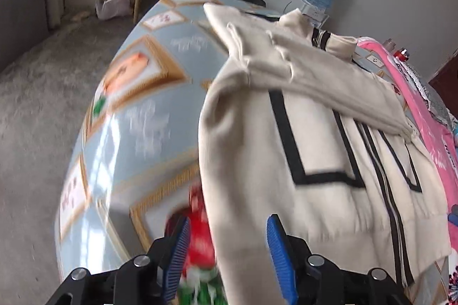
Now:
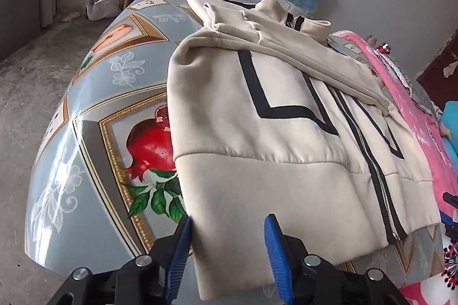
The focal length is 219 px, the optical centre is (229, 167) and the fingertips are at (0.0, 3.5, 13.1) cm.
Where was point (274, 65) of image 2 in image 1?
[307, 109]
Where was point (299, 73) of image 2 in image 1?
[331, 113]
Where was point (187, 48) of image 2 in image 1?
[216, 101]
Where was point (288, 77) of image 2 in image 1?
[321, 125]
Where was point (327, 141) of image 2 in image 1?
[357, 206]
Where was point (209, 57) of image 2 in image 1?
[240, 106]
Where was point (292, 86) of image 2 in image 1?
[325, 136]
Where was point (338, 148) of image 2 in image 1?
[365, 211]
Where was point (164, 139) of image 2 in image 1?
[202, 232]
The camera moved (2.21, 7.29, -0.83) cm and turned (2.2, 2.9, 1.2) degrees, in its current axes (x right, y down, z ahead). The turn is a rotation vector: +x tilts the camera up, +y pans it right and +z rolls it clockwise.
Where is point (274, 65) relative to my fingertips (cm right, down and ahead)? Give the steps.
Same point in image 1: (307, 109)
Lens distortion: too large to triangulate
Depth by eye: about 26.2 cm
Right of the camera: about 6.0 cm
Down from the camera: about -13.6 cm
Offset = (right, down, depth) - fingertips = (6.0, -13.6, 26.2) - (0.0, 3.5, 13.1) = (6.0, -17.1, 13.1) cm
Would the fingertips close on that exact spot? no
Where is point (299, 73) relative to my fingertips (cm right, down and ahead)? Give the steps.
Same point in image 1: (331, 113)
Lens distortion: too large to triangulate
Depth by eye: about 28.0 cm
Right of the camera: about 10.1 cm
Down from the camera: about -13.5 cm
Offset = (right, down, depth) - fingertips = (10.1, -13.5, 28.0) - (0.0, 3.5, 13.1) = (10.1, -17.0, 14.9) cm
Would the fingertips close on that exact spot? no
